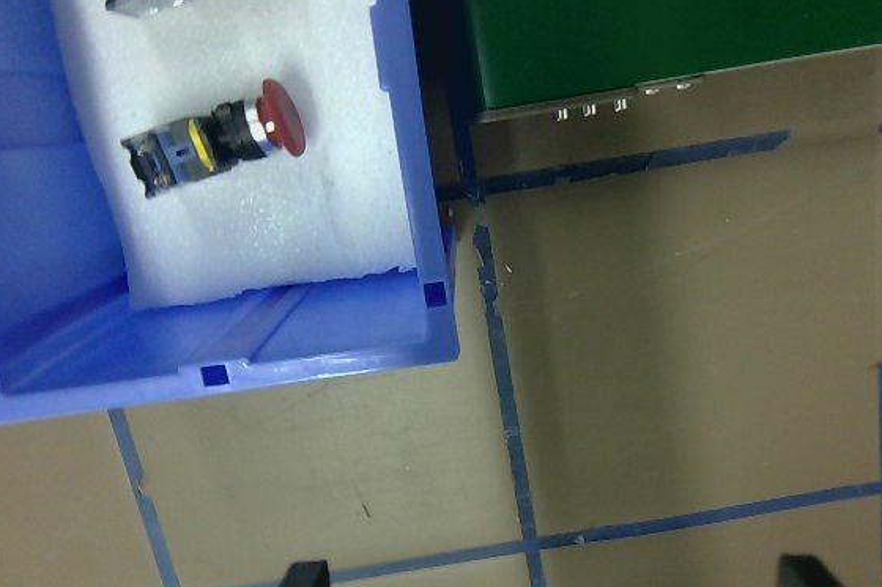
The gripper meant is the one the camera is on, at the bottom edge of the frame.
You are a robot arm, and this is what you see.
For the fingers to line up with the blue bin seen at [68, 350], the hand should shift 214 millimeters left.
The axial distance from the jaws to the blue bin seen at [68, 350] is 187 millimeters.
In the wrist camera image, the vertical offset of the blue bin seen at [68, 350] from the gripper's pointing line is 19 millimeters up.
